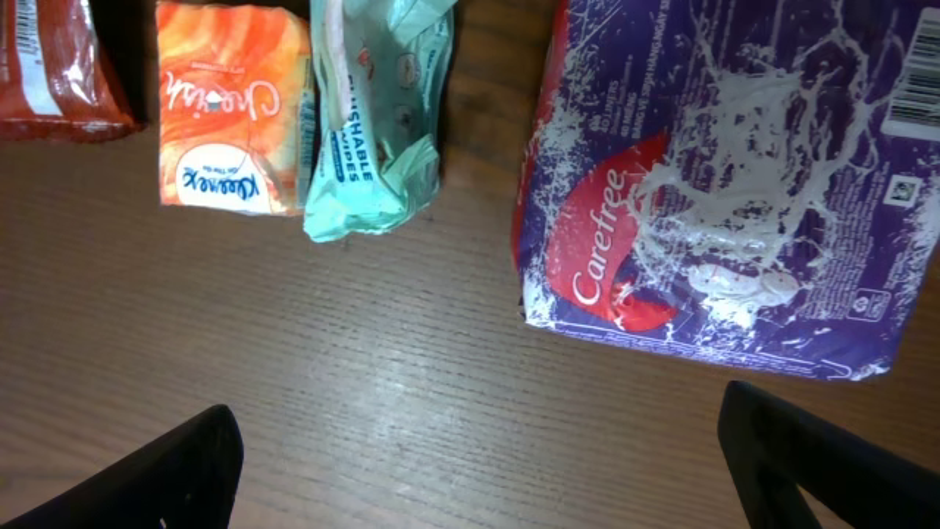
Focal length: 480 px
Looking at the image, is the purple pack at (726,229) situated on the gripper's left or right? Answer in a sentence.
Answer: Compared with the jaws, the purple pack at (726,229) is off to the right.
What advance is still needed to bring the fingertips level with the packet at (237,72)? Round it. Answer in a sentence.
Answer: Along where the gripper points, the separation between its tips and the packet at (237,72) is 11 cm.
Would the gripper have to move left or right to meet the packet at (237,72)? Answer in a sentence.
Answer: The lateral correction needed for the packet at (237,72) is to the left.
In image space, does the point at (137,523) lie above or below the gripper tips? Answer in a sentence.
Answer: In the picture, the point at (137,523) is below the gripper tips.
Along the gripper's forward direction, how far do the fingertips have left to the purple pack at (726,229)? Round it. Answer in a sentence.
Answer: Looking down the gripper's axis, the fingertips are behind the purple pack at (726,229) by 5 cm.
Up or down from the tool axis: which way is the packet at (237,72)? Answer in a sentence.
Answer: To aim directly at the packet at (237,72), the end effector must shift, in its own frame, up.
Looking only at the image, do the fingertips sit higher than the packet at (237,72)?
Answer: No.
